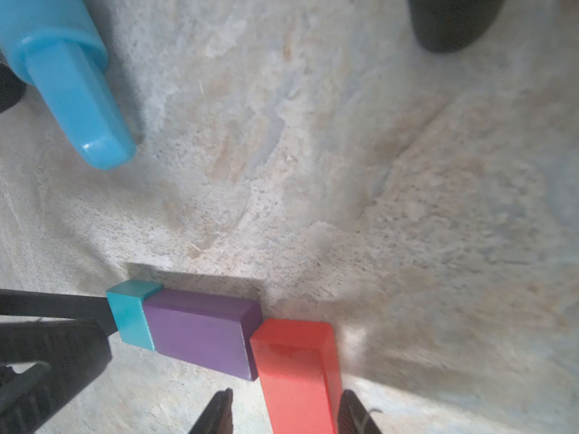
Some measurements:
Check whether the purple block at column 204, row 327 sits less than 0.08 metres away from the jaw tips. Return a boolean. True
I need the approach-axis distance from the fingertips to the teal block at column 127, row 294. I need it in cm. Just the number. 4.8
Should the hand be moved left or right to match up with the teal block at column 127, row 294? left
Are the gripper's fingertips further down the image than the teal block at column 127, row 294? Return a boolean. True
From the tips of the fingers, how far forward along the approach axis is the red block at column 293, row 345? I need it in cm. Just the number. 0.7
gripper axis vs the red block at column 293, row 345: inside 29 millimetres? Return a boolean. True
